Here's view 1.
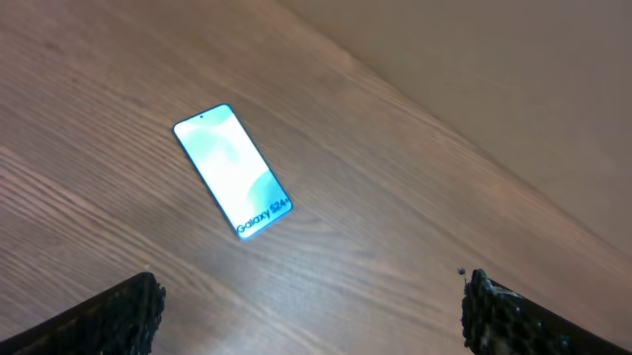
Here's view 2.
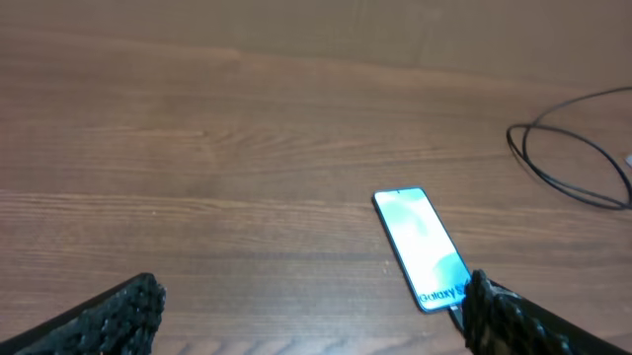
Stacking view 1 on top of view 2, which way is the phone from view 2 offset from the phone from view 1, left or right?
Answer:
right
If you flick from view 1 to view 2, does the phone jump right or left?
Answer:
right
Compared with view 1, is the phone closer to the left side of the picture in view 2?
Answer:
no
